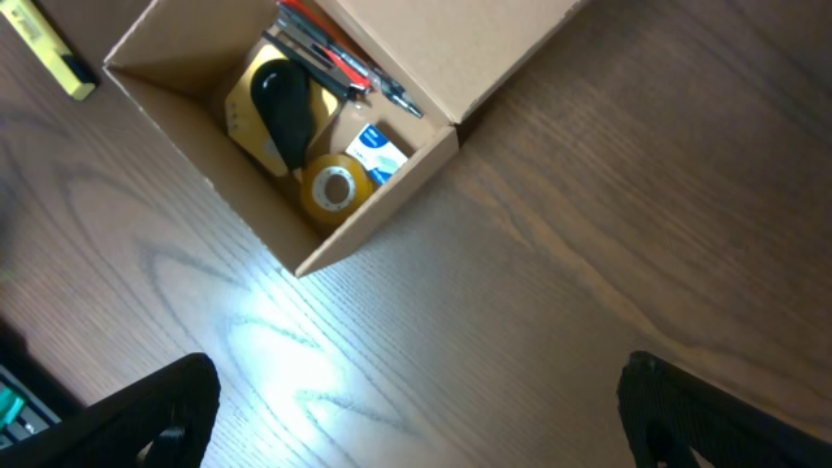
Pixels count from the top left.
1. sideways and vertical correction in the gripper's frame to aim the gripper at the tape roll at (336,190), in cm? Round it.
left: 6 cm, down: 4 cm
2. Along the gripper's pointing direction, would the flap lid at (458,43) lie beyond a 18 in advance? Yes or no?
no
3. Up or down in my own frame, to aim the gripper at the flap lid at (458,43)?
up
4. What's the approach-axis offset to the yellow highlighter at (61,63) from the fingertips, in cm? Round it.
32 cm
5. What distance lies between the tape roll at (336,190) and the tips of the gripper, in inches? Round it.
10 in
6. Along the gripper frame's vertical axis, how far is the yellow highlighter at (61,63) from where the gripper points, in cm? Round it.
up: 5 cm
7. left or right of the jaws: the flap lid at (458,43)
right
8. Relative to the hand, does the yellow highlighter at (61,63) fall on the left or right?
left
